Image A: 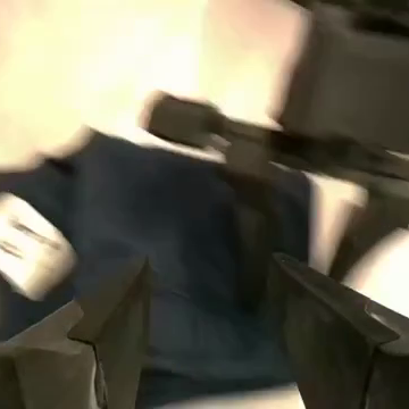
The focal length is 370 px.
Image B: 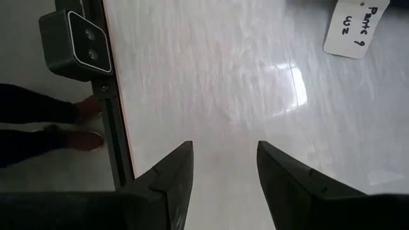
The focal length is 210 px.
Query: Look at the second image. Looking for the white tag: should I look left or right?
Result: right
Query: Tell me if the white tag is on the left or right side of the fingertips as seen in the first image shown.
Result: left
